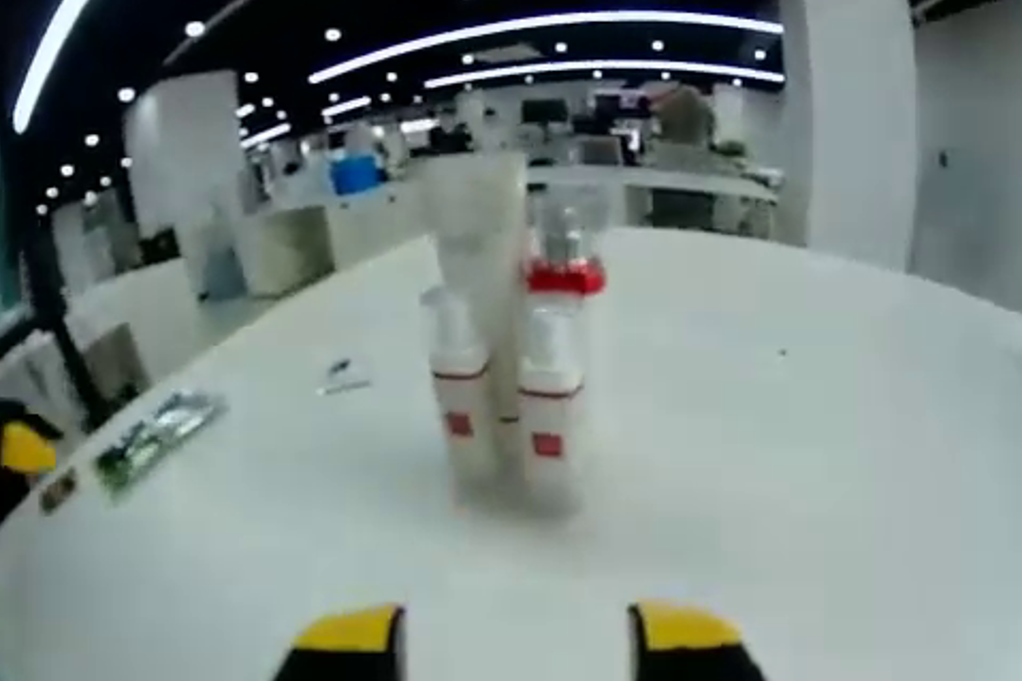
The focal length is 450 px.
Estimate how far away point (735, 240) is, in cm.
81.2
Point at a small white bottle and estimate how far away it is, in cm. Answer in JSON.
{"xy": [461, 361], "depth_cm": 21.8}
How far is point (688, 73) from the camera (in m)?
3.896
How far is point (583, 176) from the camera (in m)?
2.398
